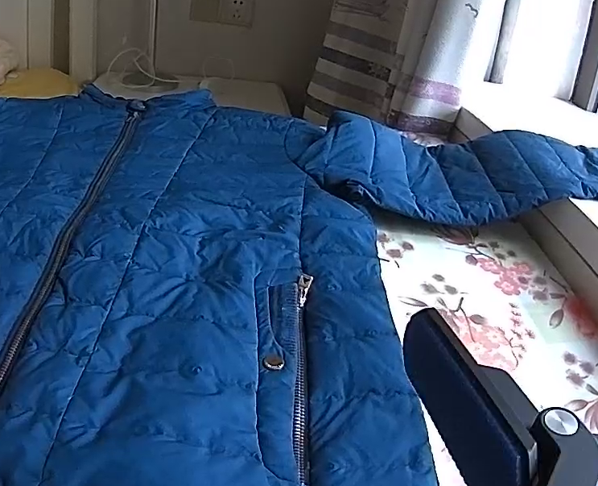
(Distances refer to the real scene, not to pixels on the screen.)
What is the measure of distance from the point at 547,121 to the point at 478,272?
45.9 cm

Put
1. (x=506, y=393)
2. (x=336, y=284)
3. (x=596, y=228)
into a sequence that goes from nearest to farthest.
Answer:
1. (x=506, y=393)
2. (x=336, y=284)
3. (x=596, y=228)

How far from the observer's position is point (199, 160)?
52.3 cm

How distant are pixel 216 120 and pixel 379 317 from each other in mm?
375

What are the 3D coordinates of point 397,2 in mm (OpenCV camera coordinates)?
(237, -510, 987)

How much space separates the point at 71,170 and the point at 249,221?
0.196 m

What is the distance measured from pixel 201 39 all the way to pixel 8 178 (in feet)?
3.259

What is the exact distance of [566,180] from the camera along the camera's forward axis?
1.685 ft

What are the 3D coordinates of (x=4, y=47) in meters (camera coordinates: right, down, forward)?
(-0.792, -0.528, 1.105)

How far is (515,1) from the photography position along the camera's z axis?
0.856 meters

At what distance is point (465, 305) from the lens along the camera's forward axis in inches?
17.11

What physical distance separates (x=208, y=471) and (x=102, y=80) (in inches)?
48.30

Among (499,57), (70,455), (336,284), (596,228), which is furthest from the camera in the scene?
(499,57)

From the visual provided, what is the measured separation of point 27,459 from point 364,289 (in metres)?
0.267

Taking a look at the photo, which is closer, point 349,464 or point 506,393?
point 506,393

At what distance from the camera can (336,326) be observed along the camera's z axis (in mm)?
352

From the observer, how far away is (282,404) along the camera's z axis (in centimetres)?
28.9

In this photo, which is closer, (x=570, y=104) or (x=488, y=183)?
(x=488, y=183)

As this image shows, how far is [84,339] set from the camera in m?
0.286

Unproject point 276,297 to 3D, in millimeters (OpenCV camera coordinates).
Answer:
(-16, 40, 372)

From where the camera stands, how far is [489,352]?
1.270ft

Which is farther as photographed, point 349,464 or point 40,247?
point 40,247

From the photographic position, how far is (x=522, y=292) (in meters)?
0.466
